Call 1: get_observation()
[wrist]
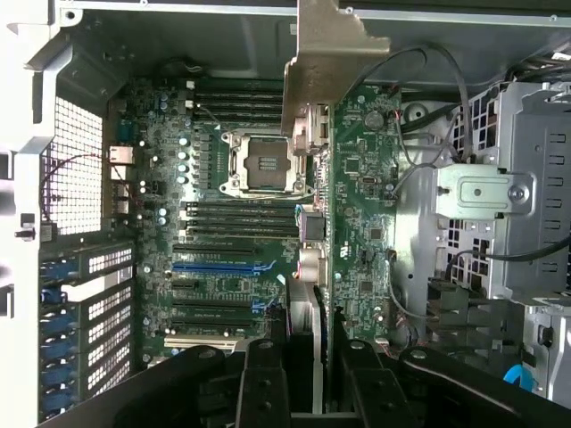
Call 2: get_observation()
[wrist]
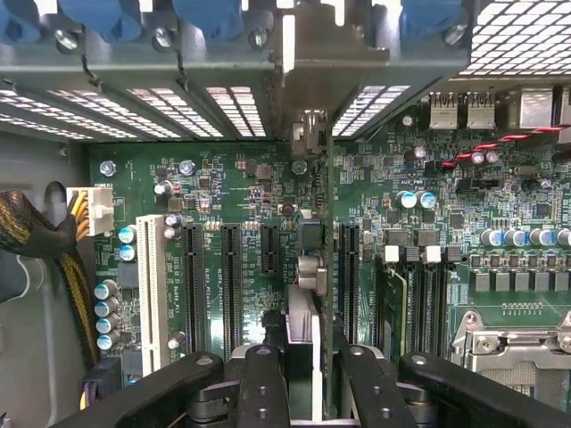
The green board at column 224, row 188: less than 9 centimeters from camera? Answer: no
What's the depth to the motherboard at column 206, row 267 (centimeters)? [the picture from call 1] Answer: The depth is 38.4 centimeters.
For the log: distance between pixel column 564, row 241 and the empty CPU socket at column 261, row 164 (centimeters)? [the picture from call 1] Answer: Around 29.3 centimeters.
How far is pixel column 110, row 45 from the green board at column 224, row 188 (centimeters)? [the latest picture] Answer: Close to 11.3 centimeters.
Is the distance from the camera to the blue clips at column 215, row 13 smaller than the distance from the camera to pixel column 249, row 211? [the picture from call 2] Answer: yes
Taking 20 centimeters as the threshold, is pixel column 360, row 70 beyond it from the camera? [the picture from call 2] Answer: no
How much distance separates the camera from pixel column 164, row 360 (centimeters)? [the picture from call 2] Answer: Somewhere near 18.3 centimeters.
